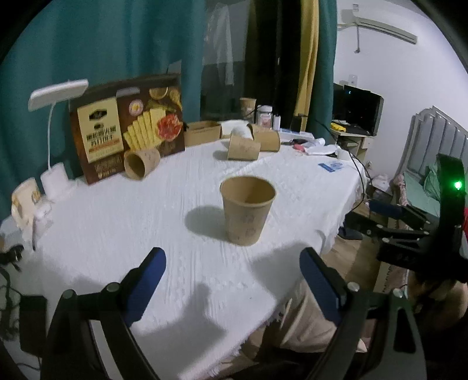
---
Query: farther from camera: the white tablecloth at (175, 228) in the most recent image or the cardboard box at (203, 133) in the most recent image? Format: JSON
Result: {"value": "cardboard box"}
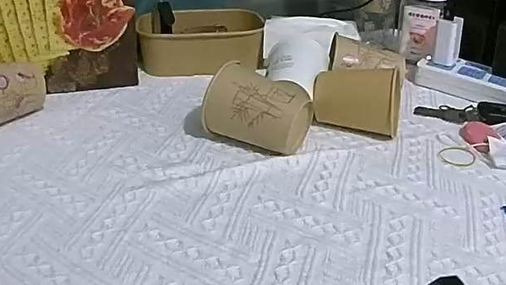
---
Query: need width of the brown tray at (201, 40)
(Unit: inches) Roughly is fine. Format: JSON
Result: {"value_in": 6}
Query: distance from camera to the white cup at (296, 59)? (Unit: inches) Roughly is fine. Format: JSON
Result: {"value_in": 21}
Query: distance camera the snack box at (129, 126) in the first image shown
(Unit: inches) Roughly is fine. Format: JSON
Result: {"value_in": 16}
